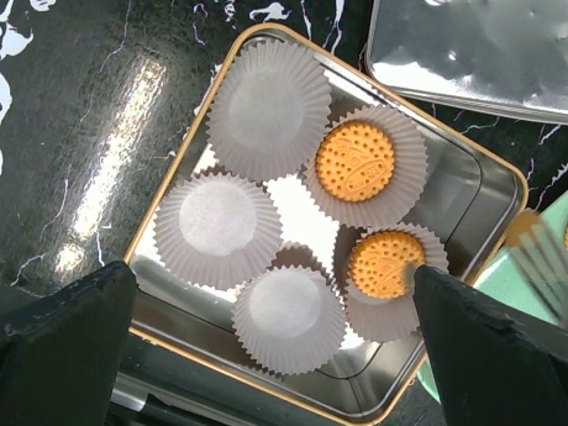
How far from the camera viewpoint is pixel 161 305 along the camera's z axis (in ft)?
1.018

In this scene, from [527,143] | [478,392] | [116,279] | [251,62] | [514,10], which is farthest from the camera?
[527,143]

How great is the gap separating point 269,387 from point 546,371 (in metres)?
0.228

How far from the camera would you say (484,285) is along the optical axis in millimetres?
336

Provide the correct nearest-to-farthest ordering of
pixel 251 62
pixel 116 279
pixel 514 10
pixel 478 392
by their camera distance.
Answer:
pixel 478 392, pixel 116 279, pixel 251 62, pixel 514 10

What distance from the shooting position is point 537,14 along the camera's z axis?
0.974 feet

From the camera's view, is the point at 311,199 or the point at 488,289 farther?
the point at 488,289

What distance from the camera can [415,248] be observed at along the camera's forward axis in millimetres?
301

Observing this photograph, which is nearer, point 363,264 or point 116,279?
point 116,279

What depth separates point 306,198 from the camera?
312 millimetres

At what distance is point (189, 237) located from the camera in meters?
0.298

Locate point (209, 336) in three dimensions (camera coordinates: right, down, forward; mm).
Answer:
(-48, 79, 308)

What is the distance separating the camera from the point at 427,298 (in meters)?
0.142

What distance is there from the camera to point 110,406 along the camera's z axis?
333mm

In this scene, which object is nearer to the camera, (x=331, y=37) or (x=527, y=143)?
(x=331, y=37)

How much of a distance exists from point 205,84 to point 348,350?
20.4 cm

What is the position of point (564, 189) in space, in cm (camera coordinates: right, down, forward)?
(19.4, -1.6, 33.0)

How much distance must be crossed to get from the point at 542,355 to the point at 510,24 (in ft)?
0.903

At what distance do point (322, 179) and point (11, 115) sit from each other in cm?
19.0

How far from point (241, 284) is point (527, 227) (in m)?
0.194

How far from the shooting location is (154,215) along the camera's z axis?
10.58 inches

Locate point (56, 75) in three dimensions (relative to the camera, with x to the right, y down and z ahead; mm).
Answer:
(-134, -81, 281)

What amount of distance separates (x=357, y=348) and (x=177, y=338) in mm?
131
